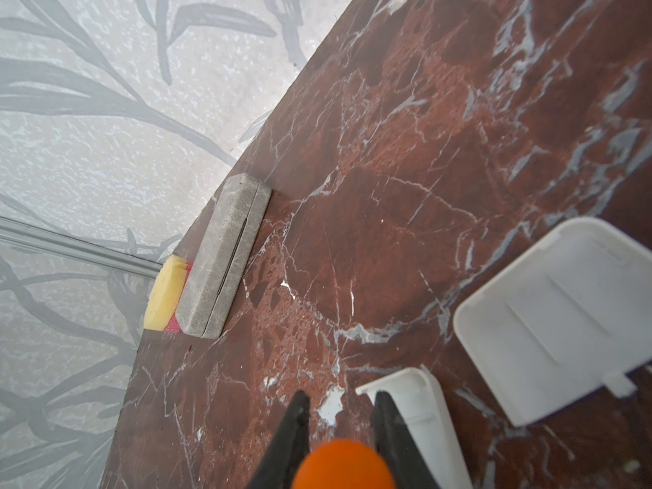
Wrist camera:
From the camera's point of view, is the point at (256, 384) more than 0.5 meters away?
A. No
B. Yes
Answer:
A
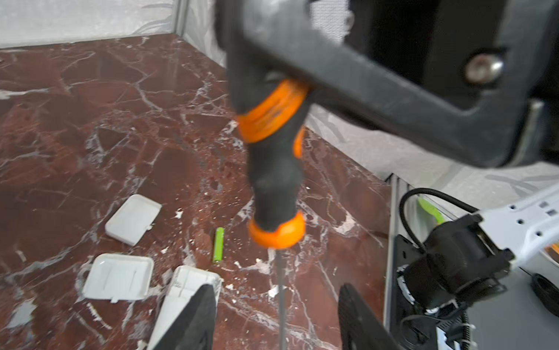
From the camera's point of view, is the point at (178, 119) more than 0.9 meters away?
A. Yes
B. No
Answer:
B
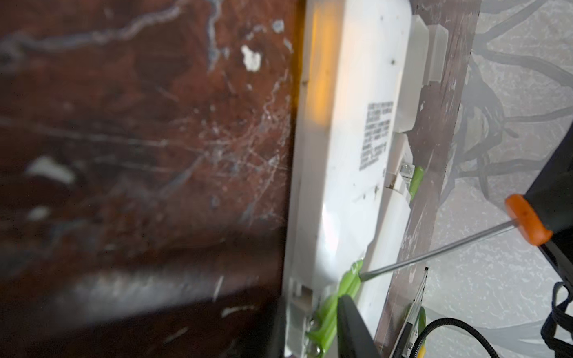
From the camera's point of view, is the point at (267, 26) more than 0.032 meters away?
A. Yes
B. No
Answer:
A
